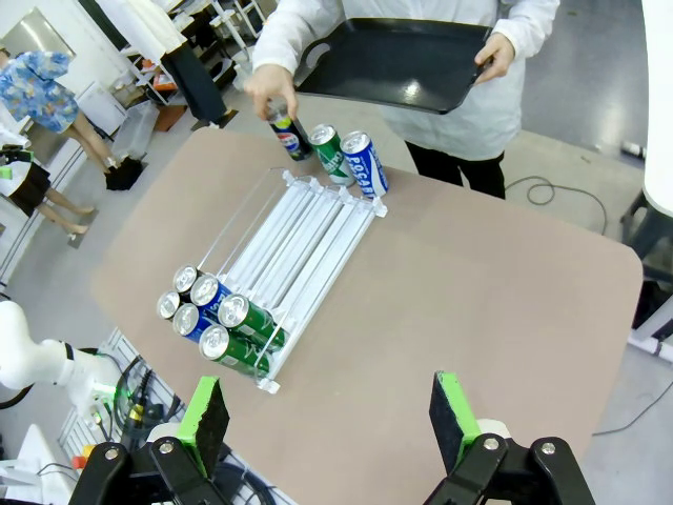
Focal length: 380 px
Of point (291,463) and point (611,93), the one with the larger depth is point (611,93).
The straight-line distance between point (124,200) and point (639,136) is 345 cm.
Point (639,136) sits 146 cm from the camera.
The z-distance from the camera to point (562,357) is 47 cm.
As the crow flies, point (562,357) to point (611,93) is 203 cm.
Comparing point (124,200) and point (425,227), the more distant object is point (124,200).
